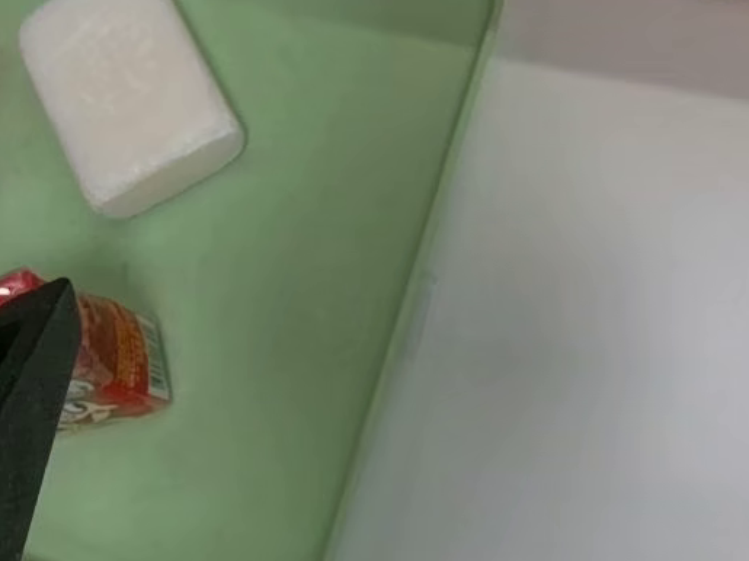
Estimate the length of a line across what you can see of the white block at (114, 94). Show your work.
Actual size ≈ 5.8 cm
Opposite edges: (54, 127), (197, 50)
Size in the image = √((197 - 54)² + (127 - 50)²) = 162 px
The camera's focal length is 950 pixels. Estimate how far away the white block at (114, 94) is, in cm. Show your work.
Depth = focal length · actual size / size in the image = 950 · 5.8 / 162 = 34.0 cm
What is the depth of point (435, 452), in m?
0.314
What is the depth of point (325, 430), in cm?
32.1
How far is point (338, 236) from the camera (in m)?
0.336
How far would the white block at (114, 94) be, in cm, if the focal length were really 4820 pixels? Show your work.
Depth = focal length · actual size / size in the image = 4820 · 5.8 / 162 = 172.6 cm
